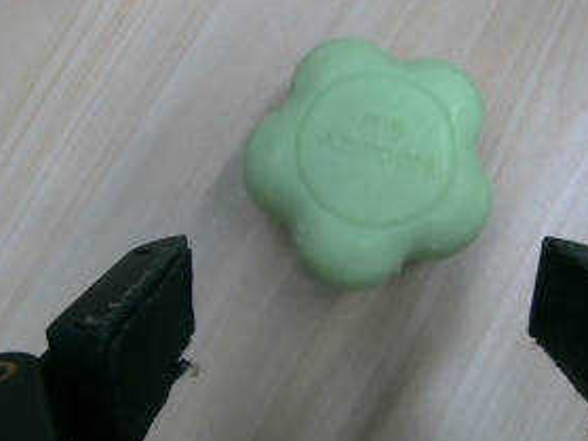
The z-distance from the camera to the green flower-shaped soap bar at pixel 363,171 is 11.1 cm.
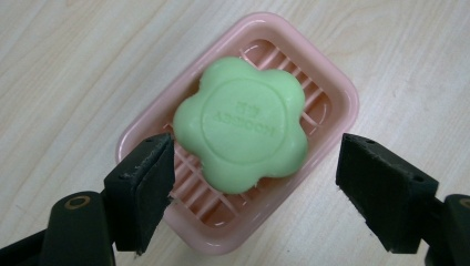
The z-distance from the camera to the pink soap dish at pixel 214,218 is 13.9 cm.
